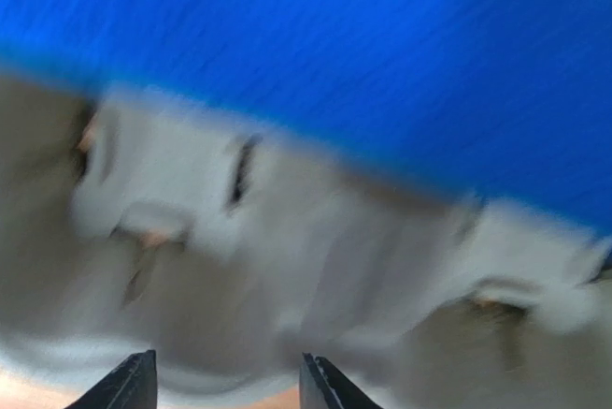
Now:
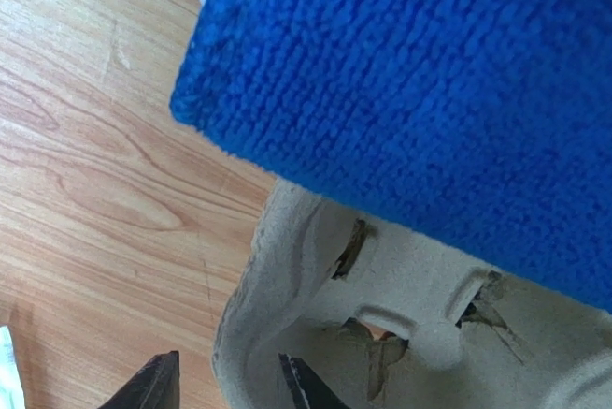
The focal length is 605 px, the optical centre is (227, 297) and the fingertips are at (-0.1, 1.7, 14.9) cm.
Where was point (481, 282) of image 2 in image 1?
[233, 159]
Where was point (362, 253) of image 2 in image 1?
[98, 147]
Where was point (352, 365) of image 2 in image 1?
[111, 271]
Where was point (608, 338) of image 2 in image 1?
[336, 179]
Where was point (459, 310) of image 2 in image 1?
[220, 193]
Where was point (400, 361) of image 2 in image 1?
[169, 262]
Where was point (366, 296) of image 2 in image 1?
[125, 196]
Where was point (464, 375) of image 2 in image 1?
[244, 268]
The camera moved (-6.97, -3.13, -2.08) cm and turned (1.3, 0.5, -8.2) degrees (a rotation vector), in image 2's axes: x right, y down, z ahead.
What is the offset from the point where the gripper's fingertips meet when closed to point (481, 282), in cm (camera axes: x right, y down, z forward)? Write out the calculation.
Match in image 1: (233, 159)
Lens distortion: small
Corrected for the turn = (233, 159) rotated by (-1.3, -0.5, 8.2) degrees = (246, 175)
Disparity in x = 246 − 481 = -235 px
Pixels from centre = 246 − 227 = 19 px
Depth = (focal length × move right − pixels from centre × move ahead) / disparity = (605 × (-6.97) − 19 × (-2.08)) / (-235) = (-4216.85 − (-39.52)) / (-235) = -4177.33 / (-235) = 17.8 cm
Right of the camera = (x − centre x) × depth / focal length = (481 − 227) × 17.8 / 605 = 7.5 cm
Down from the camera = (y − centre y) × depth / focal length = (282 − 297) × 17.8 / 605 = -0.4 cm
Offset = (right, down, depth) − fingertips = (7.5, -0.4, 17.8) − (-0.1, 1.7, 14.9) = (7.6, -2.1, 2.9) cm
Would closing now pinch that exact spot? no
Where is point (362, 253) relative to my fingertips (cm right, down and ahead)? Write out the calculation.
Match in image 1: (98, 147)
Lens distortion: small
Corrected for the turn = (98, 147) rotated by (-1.3, -0.5, 8.2) degrees = (115, 144)
Disparity in x = 115 − 362 = -247 px
Pixels from centre = 115 − 227 = -112 px
Depth = (focal length × move right − pixels from centre × move ahead) / disparity = (605 × (-6.97) − (-112) × (-2.08)) / (-247) = (-4216.85 − 232.96) / (-247) = -4449.81 / (-247) = 18.0 cm
Right of the camera = (x − centre x) × depth / focal length = (362 − 227) × 18.0 / 605 = 4.0 cm
Down from the camera = (y − centre y) × depth / focal length = (253 − 297) × 18.0 / 605 = -1.3 cm
Offset = (right, down, depth) − fingertips = (4.0, -1.3, 18.0) − (-0.1, 1.7, 14.9) = (4.1, -3.0, 3.1) cm
Would closing now pinch that exact spot? no
